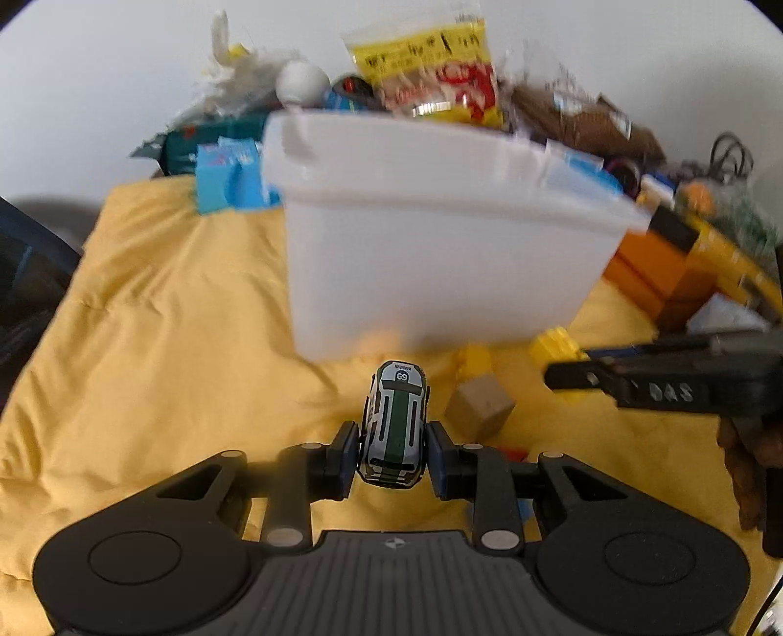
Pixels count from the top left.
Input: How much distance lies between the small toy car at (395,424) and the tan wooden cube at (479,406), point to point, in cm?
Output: 8.5
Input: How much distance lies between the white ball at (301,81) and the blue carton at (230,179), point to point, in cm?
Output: 26.9
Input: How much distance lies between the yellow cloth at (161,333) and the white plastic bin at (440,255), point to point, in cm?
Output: 19.5
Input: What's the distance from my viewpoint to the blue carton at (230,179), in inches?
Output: 13.7
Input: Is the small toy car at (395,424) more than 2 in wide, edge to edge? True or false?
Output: False
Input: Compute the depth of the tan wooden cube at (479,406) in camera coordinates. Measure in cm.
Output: 20.1
